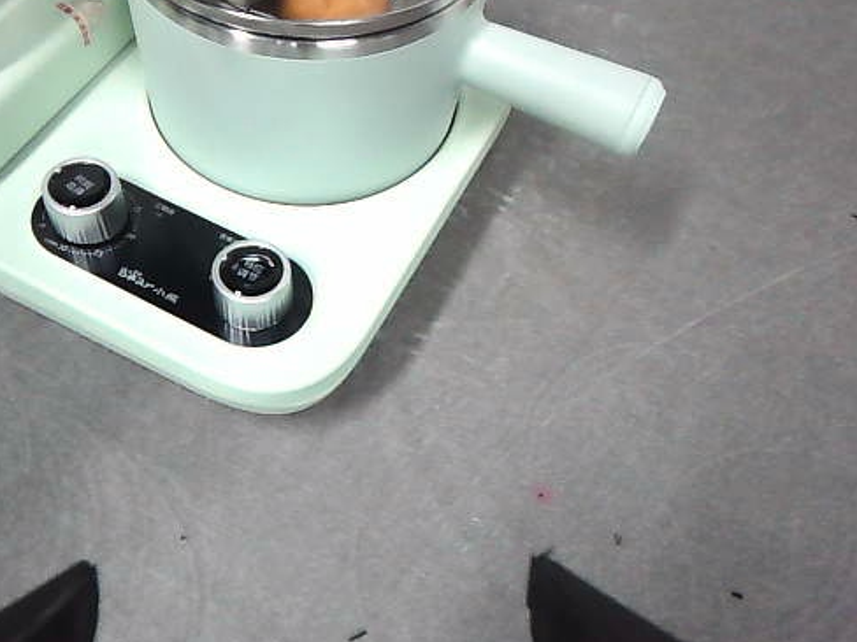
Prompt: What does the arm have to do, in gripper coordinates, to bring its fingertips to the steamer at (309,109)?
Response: left by 0.1 cm, up by 6.4 cm, forward by 23.1 cm

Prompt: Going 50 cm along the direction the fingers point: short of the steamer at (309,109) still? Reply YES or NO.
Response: NO

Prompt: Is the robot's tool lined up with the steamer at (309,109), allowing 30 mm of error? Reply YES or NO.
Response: NO

